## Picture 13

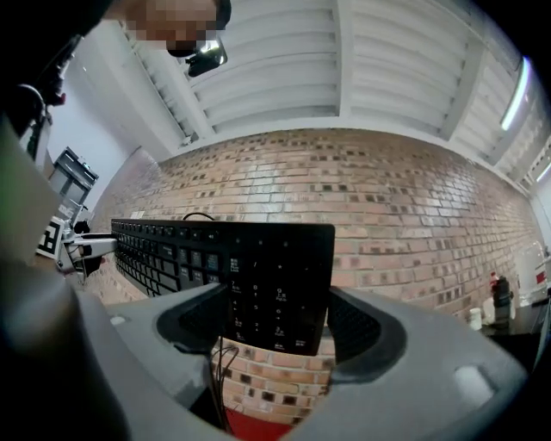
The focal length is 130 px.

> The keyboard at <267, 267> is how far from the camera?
9.1 cm
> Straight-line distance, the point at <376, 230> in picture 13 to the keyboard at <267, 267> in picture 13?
56.7 cm
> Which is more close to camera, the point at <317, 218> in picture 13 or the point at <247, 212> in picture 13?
the point at <317, 218> in picture 13
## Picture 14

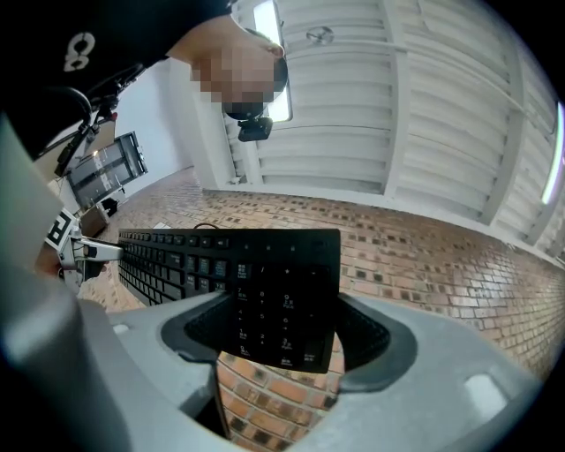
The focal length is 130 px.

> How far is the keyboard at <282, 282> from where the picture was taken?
9.6 cm
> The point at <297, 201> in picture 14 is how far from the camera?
111.0 cm
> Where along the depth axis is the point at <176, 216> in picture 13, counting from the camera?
72.9 cm
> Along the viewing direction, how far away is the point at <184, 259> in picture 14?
11.3 cm
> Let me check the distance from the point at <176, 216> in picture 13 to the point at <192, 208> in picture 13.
14.2 cm
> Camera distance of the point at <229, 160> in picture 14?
173.6 cm
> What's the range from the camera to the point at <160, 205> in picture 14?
156.4 cm
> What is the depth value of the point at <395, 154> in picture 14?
87.1 cm
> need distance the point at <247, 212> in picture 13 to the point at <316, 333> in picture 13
58.9 cm
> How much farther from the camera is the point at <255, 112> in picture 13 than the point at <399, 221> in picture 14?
42.7 cm
